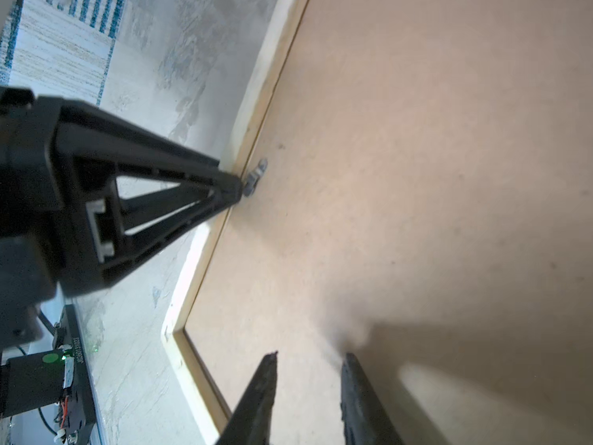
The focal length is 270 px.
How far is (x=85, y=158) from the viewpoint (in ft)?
0.350

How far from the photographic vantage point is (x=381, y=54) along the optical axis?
0.360 feet

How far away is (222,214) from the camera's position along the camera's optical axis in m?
0.177

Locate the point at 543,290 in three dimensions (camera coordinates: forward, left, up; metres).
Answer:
(0.071, -0.069, -0.018)

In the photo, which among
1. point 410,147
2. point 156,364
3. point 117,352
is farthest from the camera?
point 117,352

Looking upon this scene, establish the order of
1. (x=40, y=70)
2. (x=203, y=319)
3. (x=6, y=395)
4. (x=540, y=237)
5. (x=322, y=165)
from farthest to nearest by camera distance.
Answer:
(x=40, y=70), (x=6, y=395), (x=203, y=319), (x=322, y=165), (x=540, y=237)

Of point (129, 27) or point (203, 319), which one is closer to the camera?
point (203, 319)

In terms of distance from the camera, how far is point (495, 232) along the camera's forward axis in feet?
0.256

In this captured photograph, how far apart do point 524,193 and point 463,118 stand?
0.029 metres

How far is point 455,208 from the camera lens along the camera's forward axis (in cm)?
8.6

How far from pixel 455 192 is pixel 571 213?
0.093 feet

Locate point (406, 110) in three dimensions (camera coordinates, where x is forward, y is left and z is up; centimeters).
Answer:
(10.0, -4.2, 4.0)

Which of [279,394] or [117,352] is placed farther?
[117,352]

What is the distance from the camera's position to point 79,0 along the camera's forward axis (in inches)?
17.96

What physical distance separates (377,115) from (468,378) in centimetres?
9.4

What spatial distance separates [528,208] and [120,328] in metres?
0.360

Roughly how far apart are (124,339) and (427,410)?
1.004 feet

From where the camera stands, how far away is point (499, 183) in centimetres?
7.8

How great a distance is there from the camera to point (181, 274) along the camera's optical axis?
0.199 meters

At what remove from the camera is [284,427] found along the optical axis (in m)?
0.131

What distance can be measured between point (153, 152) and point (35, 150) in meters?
0.040

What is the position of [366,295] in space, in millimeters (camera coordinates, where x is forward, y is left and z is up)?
(107, -28, -27)

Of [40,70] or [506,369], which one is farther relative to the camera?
[40,70]
